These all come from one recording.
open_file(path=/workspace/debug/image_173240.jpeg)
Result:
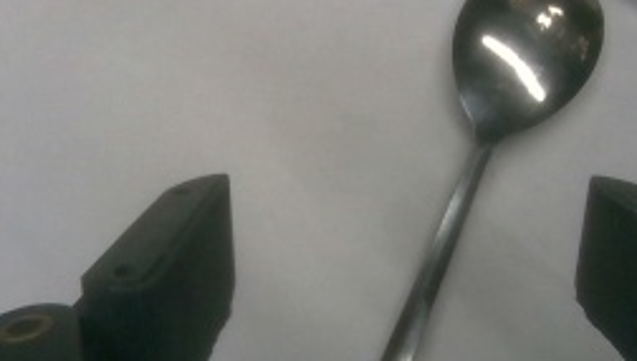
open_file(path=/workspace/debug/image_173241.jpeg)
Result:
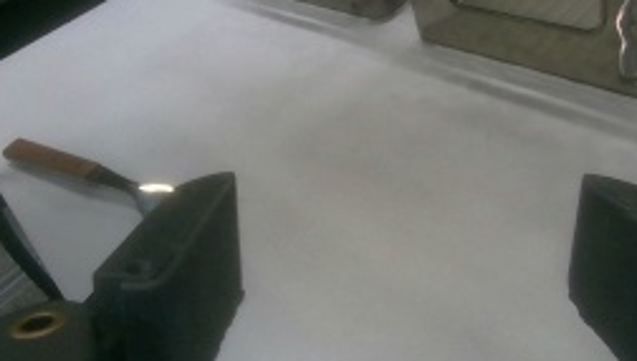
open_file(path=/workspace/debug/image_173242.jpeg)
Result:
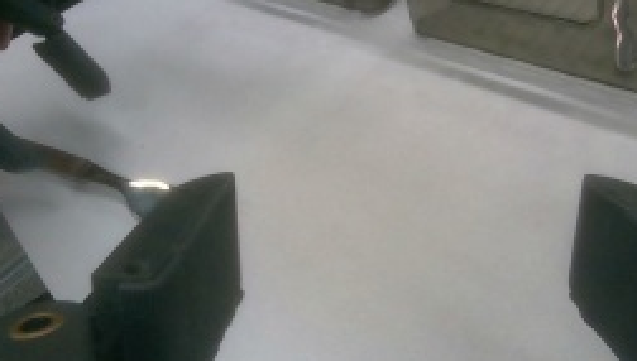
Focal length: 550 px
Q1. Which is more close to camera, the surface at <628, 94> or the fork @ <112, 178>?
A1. surface at <628, 94>

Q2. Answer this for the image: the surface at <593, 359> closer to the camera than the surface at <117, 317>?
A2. no

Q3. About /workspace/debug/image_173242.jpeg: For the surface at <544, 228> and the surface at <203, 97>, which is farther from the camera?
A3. surface at <203, 97>

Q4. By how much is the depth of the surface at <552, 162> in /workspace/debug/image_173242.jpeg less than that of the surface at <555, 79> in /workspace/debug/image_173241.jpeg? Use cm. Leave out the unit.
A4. 3.9

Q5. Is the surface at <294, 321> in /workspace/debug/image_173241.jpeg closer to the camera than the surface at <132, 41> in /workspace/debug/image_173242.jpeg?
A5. yes

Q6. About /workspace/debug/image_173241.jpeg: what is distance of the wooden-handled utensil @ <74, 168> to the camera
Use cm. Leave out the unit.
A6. 33.6

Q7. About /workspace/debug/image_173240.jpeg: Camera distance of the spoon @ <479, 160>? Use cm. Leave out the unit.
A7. 14.2

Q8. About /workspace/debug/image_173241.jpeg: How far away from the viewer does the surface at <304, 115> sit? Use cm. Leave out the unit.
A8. 31.0

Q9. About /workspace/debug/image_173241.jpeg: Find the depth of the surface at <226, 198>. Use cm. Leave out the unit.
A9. 9.3

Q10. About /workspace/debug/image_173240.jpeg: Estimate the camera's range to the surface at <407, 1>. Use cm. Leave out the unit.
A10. 15.1

